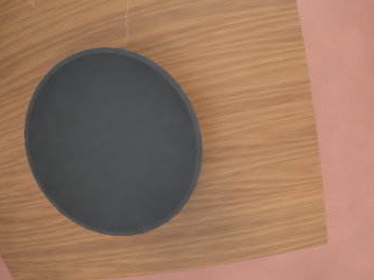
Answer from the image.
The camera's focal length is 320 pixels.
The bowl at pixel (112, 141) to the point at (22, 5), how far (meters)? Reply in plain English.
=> The bowl at pixel (112, 141) and the point at (22, 5) are 0.120 m apart.
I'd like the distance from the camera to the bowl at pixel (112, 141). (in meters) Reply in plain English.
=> From the lens, the bowl at pixel (112, 141) is about 0.205 m away.
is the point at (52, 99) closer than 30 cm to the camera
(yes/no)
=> Yes
